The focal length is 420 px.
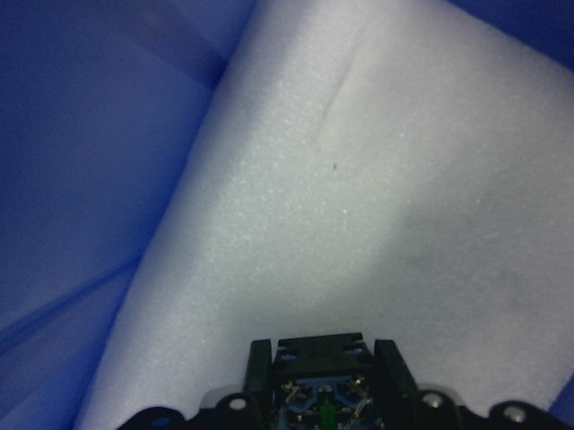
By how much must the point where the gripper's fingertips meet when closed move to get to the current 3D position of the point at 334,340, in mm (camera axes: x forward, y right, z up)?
(-8, 4, 12)

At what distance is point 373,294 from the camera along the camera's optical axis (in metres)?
0.16

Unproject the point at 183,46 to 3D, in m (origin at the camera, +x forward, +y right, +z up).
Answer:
(0.113, -0.029, 0.046)

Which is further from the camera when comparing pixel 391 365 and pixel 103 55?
pixel 391 365

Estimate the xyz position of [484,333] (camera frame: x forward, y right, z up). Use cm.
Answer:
(15.8, 7.4, -4.5)

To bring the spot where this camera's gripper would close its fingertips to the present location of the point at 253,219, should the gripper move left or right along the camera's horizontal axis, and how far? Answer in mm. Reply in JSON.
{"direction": "left", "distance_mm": 26}

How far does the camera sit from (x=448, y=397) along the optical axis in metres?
0.11

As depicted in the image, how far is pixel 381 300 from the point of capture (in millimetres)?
157

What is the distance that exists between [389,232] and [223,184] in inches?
2.51

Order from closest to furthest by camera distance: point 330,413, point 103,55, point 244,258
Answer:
point 103,55, point 330,413, point 244,258

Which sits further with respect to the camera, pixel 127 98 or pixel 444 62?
pixel 444 62

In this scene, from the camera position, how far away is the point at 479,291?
0.16 metres

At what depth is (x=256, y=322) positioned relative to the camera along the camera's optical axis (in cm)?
15.9

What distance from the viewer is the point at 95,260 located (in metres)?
0.12

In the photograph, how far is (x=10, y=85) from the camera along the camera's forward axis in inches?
2.50

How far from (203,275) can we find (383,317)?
70 millimetres

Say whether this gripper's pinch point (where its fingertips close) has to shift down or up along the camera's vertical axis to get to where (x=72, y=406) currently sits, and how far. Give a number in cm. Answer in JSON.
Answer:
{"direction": "down", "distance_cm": 2.0}

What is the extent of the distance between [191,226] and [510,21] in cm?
13.2

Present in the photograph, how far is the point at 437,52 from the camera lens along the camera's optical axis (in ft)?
0.48

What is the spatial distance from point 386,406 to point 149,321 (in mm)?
91

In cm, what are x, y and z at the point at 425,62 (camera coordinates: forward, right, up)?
(14.6, 4.8, 5.4)

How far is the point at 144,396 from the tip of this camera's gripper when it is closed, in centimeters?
7.1

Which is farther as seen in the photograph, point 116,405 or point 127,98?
point 116,405

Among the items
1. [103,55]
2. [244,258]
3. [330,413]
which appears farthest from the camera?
[244,258]

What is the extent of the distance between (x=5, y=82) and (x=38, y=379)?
0.10 m

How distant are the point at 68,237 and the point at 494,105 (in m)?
0.14

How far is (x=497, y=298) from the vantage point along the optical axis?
15.6cm
